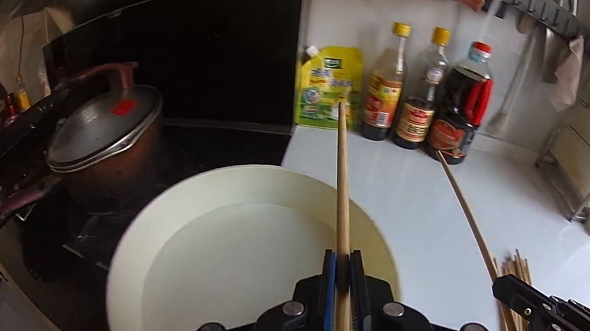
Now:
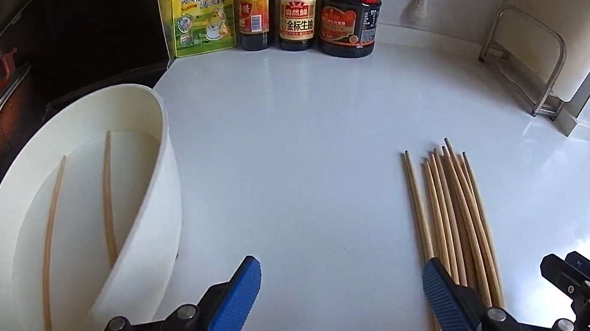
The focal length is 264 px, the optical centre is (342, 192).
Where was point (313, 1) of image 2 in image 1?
[432, 112]
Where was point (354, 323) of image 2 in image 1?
out of view
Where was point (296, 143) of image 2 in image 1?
[429, 245]
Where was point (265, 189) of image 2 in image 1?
[415, 279]
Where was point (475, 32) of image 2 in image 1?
[536, 143]
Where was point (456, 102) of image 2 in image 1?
[521, 213]
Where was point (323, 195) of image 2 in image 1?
[450, 286]
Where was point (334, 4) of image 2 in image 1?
[448, 120]
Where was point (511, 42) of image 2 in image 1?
[563, 156]
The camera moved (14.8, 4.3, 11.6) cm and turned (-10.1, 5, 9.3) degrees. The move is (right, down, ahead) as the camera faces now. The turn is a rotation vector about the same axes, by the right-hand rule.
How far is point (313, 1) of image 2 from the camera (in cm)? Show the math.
Match in image 1: (432, 112)
Lens distortion: too large to triangulate
Depth ≈ 34.1 cm
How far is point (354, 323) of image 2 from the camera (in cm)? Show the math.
Match in image 1: out of view, so can't triangulate
Depth ≈ 16.6 cm
